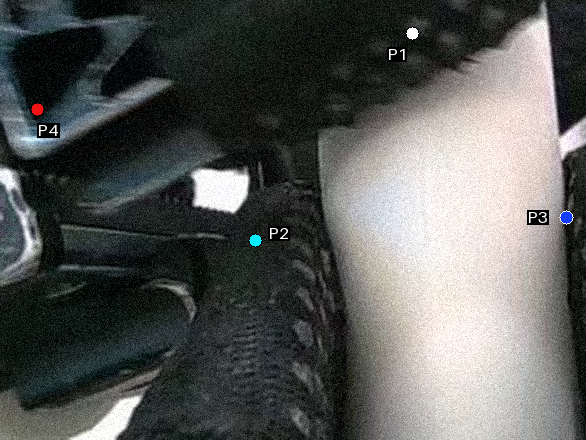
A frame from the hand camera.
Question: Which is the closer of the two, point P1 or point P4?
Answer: Point P1

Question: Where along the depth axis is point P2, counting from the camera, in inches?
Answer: 3.2 in

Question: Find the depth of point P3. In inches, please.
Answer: 3.3 in

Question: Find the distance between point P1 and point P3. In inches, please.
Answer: 1.1 in

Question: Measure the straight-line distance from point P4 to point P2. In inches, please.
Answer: 1.1 in

